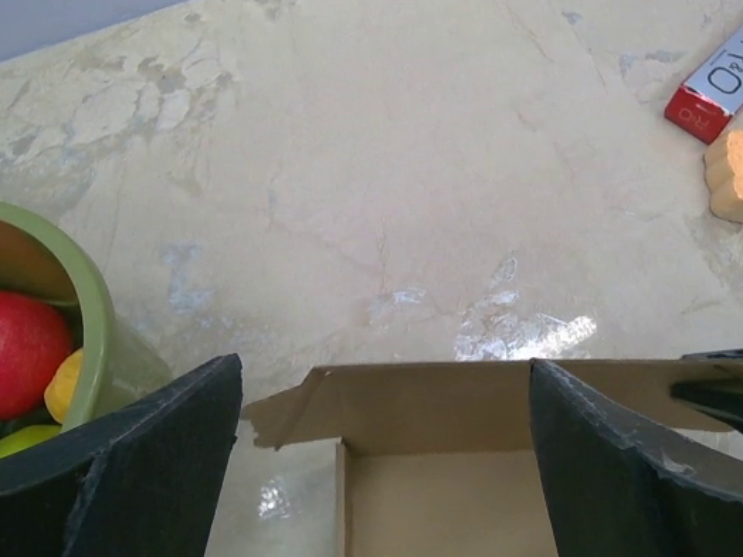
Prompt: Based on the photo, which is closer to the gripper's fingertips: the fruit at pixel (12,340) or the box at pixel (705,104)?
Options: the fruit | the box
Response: the fruit

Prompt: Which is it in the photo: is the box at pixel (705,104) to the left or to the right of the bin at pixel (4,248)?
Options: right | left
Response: right

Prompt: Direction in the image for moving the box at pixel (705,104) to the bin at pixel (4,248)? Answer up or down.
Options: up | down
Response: down

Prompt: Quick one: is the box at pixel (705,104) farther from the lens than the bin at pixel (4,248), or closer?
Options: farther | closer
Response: farther

